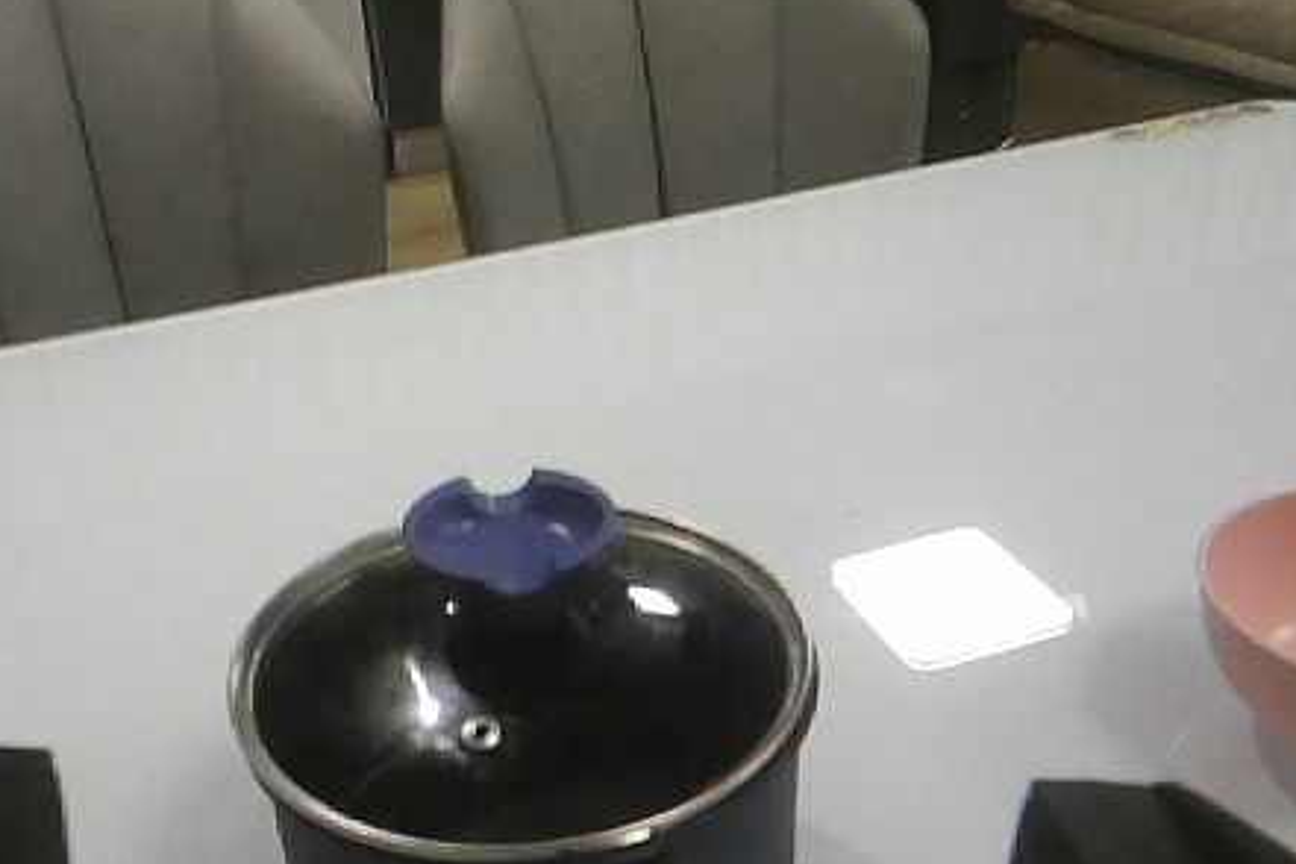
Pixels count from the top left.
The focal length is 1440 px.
Along whichever side is longest, how long is the lid?
=> About 0.168m
Depth reading at the lid?
=> About 0.401m
